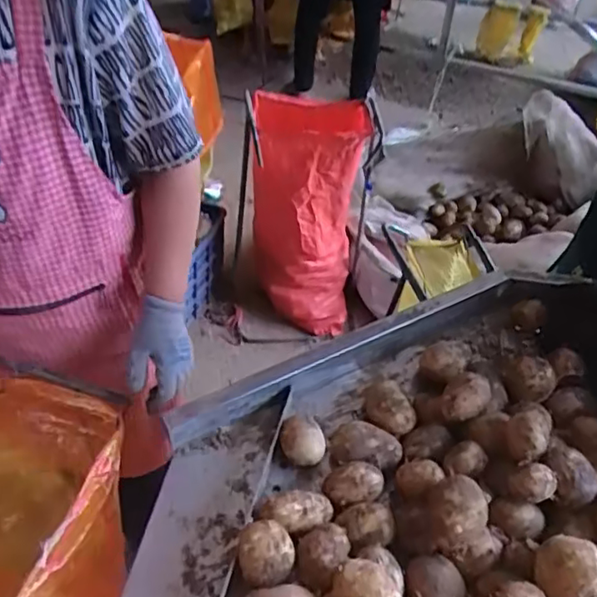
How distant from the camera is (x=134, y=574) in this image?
25.45 inches

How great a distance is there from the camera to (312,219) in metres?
1.68

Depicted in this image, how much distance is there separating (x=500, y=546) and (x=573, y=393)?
0.788 ft

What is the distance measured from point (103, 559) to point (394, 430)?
41.3cm

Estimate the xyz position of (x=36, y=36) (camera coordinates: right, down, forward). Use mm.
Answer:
(-262, -262, 612)

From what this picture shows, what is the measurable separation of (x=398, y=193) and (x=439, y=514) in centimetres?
172.4

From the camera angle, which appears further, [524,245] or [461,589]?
[524,245]

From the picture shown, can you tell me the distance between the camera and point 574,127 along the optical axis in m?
2.04

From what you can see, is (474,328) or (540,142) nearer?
(474,328)

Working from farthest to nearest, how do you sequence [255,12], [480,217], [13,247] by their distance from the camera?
[255,12]
[480,217]
[13,247]

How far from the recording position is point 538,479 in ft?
2.07

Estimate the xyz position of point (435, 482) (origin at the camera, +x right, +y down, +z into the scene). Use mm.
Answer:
(150, 201, 668)

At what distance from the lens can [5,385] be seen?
2.715ft

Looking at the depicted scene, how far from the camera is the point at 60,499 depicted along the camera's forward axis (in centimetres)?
83.3

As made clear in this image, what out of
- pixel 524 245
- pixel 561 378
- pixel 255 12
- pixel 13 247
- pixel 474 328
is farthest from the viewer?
pixel 255 12

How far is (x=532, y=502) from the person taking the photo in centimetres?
63.6

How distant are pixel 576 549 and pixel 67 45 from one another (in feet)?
2.26

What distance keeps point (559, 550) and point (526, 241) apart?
125.3 centimetres

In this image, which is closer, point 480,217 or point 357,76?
point 480,217

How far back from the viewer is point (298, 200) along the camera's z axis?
1.59 metres

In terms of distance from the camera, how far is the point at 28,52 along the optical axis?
2.014 ft

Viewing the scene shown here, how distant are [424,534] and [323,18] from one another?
235.6 centimetres

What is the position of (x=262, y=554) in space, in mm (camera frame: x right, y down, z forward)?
(-36, 253, 606)
